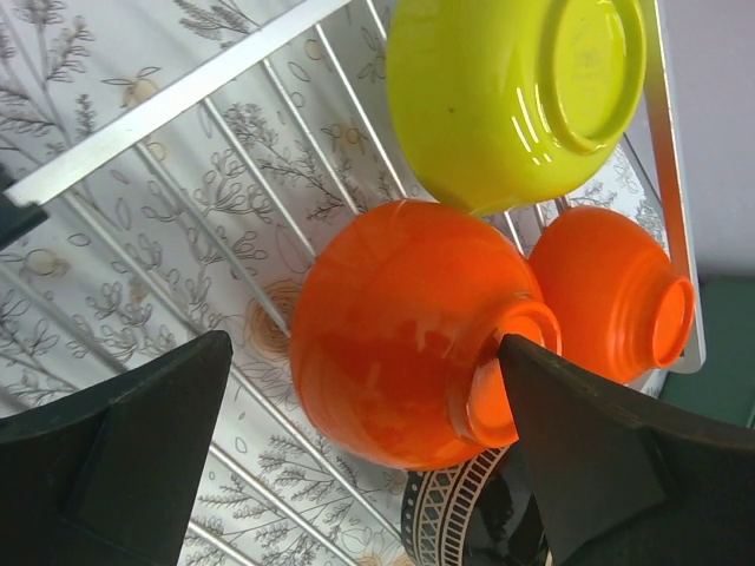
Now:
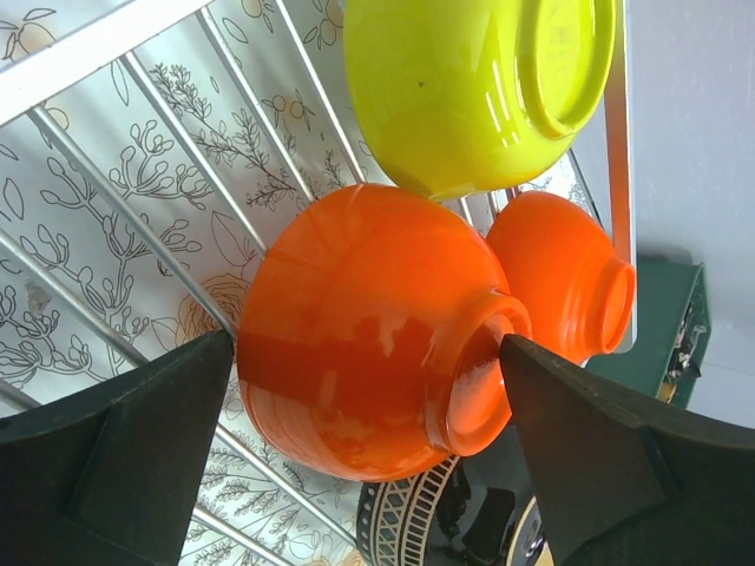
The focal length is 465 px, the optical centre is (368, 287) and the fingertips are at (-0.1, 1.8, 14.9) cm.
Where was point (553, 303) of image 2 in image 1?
[600, 313]
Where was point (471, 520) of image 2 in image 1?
[514, 526]
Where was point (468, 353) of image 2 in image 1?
[487, 347]
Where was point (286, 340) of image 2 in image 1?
[328, 336]
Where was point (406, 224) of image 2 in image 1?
[438, 234]
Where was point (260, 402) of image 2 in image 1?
[310, 394]
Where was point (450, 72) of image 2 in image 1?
[479, 99]
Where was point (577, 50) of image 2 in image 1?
[607, 70]
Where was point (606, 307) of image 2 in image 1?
[657, 319]
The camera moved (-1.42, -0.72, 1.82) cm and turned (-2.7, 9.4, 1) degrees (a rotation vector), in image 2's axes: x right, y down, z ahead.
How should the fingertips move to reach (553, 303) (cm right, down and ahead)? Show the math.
Same point in image 1: (600, 313)
Lens distortion: small
With the camera's turn undone = (600, 313) rotated by (2.7, -9.4, -1) degrees = (511, 287)
Shift in x = 511 - 553 = -42 px
Pixels from centre = 511 - 368 = 143 px
Depth = (focal length * move right - pixels from centre * move ahead) / shift = (465 * (-1.42) - 143 * 1.82) / (-42) = (-660.3 - 260.26) / (-42) = -920.56 / (-42) = 21.9 cm
Right of the camera = (x - centre x) * depth / focal length = (553 - 368) * 21.9 / 465 = 8.7 cm
Down from the camera = (y - centre y) * depth / focal length = (303 - 287) * 21.9 / 465 = 0.8 cm
From the fingertips = (right, down, depth) - fingertips = (8.7, 0.8, 21.9) - (-0.1, 1.8, 14.9) = (8.8, -1.0, 7.0) cm
Would closing now pinch that exact spot? no
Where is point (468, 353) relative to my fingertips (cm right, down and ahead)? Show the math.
Same point in image 1: (487, 347)
Lens distortion: small
With the camera's turn undone = (487, 347) rotated by (2.7, -9.4, -1) degrees = (409, 322)
Shift in x = 409 - 468 = -59 px
Pixels from centre = 409 - 368 = 41 px
Depth = (focal length * move right - pixels from centre * move ahead) / shift = (465 * (-1.42) - 41 * 1.82) / (-59) = (-660.3 - 74.62) / (-59) = -734.92 / (-59) = 12.5 cm
Right of the camera = (x - centre x) * depth / focal length = (468 - 368) * 12.5 / 465 = 2.7 cm
Down from the camera = (y - centre y) * depth / focal length = (353 - 287) * 12.5 / 465 = 1.8 cm
From the fingertips = (right, down, depth) - fingertips = (2.7, 1.8, 12.5) - (-0.1, 1.8, 14.9) = (2.8, 0.0, -2.4) cm
Would closing now pinch that exact spot? no
